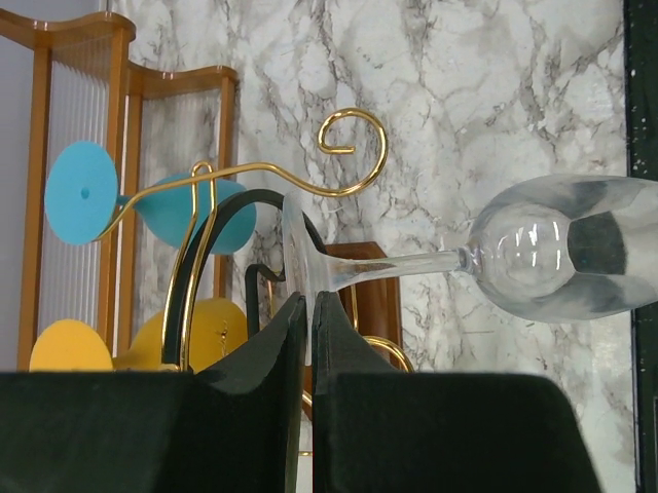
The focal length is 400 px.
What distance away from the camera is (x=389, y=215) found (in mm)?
471

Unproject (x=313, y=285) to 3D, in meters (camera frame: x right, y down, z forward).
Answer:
(-0.007, 0.012, 0.152)

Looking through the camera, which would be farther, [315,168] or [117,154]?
[315,168]

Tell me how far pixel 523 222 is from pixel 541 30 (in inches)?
14.42

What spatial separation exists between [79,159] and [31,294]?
0.27 m

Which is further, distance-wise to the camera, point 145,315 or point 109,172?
point 145,315

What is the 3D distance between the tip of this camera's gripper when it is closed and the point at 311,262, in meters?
0.02

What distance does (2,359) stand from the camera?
18.78 inches

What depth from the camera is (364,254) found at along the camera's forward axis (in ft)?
1.53

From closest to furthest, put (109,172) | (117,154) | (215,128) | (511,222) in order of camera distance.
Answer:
(511,222) → (109,172) → (117,154) → (215,128)

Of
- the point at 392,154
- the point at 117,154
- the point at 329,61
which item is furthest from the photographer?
the point at 329,61

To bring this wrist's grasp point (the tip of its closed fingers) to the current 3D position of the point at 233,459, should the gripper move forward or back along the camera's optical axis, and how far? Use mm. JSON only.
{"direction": "back", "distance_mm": 103}

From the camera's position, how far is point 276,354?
88 mm

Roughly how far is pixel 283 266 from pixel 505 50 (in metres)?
0.35

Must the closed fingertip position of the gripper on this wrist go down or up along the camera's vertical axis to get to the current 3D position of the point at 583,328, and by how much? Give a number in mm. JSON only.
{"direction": "down", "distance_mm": 57}

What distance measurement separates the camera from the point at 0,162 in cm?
46.5

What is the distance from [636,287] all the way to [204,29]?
0.63m

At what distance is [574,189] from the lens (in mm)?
166

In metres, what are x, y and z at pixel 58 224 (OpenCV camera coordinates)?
(-0.203, -0.020, 0.295)

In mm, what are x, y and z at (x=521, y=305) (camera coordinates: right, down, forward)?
(80, 23, 170)

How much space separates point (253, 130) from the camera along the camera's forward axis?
545 mm

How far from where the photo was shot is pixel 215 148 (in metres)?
0.57

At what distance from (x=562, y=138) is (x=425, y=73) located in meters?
0.17

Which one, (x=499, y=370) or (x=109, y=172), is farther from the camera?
(x=499, y=370)

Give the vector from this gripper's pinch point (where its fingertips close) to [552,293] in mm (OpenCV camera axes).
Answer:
(96, -2, 13)

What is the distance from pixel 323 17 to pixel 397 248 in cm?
31.1

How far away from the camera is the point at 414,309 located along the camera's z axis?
1.496ft
